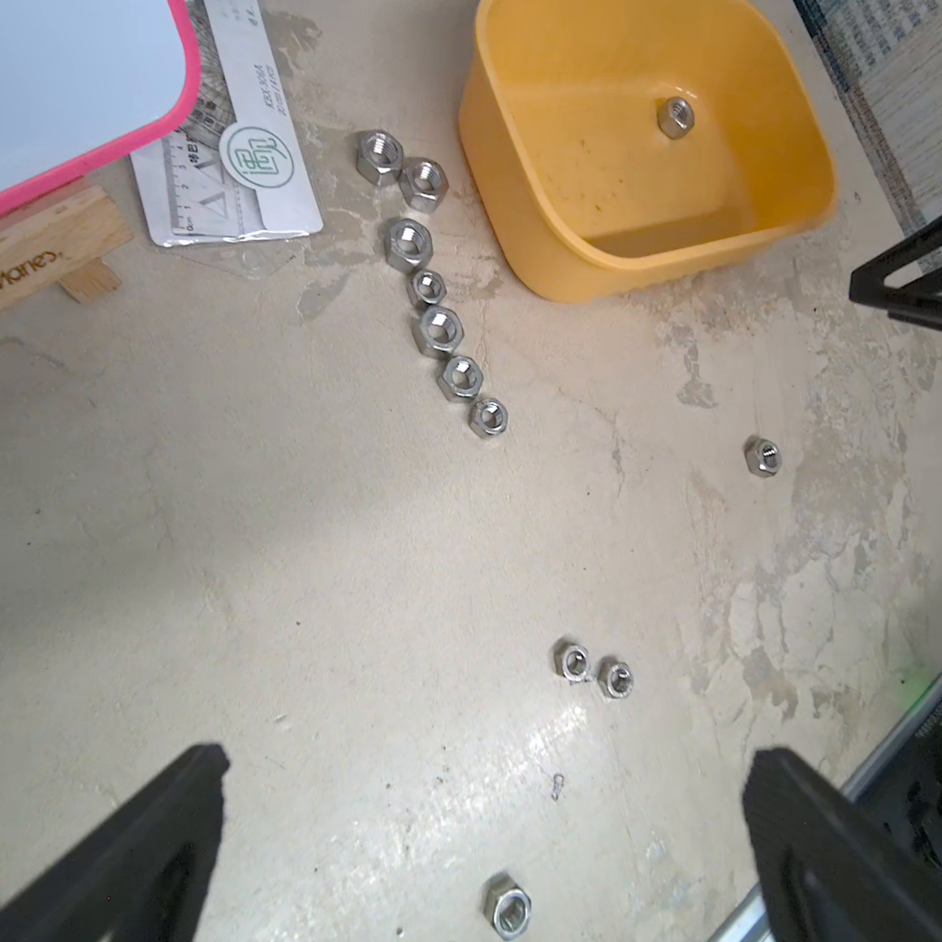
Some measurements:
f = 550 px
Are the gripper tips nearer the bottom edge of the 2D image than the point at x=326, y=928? No.
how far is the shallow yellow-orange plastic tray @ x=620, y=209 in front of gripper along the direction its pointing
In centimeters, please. About 33.0cm along the axis.
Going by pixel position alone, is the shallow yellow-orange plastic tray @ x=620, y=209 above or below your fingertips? The shallow yellow-orange plastic tray @ x=620, y=209 appears above the fingertips in the 2D image.
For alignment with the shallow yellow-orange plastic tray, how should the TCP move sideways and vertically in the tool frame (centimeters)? About 7.9cm right and 6.7cm up.
